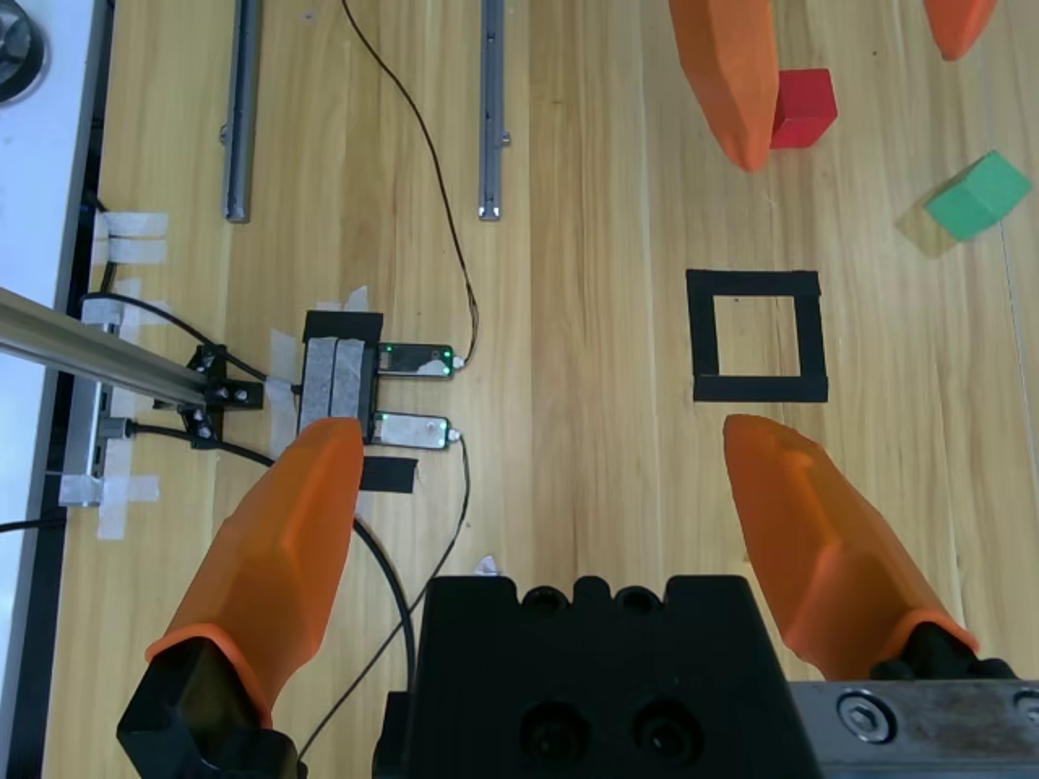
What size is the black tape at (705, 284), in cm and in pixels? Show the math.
Actual size ≈ 10.1 cm
Edge pixels: (690, 335), (822, 335)
Size in pixels = 822 − 690 = 132 px
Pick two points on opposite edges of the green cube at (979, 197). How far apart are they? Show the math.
Actual size ≈ 4.3 cm
Edge pixels: (959, 176), (1000, 220)
Size in pixels = √((1000 − 959)² + (220 − 176)²) = 60 px
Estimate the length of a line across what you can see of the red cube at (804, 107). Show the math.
Actual size ≈ 5.4 cm
Edge pixels: (804, 70), (804, 146)
Size in pixels = 146 − 70 = 76 px
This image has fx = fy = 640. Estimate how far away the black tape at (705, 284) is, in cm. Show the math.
Depth = focal length × actual size / size in pixels = 640 × 10.1 / 132 = 49.0 cm
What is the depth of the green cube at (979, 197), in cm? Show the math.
Depth = focal length × actual size / size in pixels = 640 × 4.3 / 60 = 45.9 cm
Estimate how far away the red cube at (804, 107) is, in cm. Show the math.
Depth = focal length × actual size / size in pixels = 640 × 5.4 / 76 = 45.5 cm
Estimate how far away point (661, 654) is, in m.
0.072
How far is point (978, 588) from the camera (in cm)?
45.6
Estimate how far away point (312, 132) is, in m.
0.488
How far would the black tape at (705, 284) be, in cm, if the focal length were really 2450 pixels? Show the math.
Depth = focal length × actual size / size in pixels = 2450 × 10.1 / 132 = 187.5 cm
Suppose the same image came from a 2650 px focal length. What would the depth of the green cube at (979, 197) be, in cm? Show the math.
Depth = focal length × actual size / size in pixels = 2650 × 4.3 / 60 = 189.9 cm
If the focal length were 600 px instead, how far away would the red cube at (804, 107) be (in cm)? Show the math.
Depth = focal length × actual size / size in pixels = 600 × 5.4 / 76 = 42.6 cm
